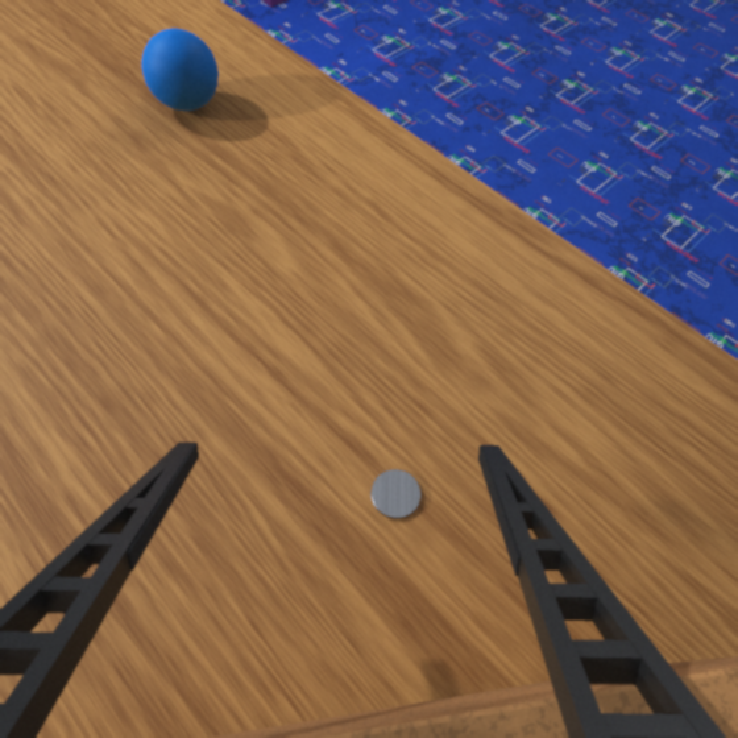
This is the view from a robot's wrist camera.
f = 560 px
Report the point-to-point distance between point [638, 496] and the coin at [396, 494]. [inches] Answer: 3.7 inches
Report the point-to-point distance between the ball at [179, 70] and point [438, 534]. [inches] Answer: 10.3 inches
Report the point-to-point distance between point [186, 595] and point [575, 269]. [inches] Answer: 8.7 inches
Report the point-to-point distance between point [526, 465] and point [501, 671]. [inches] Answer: 2.9 inches
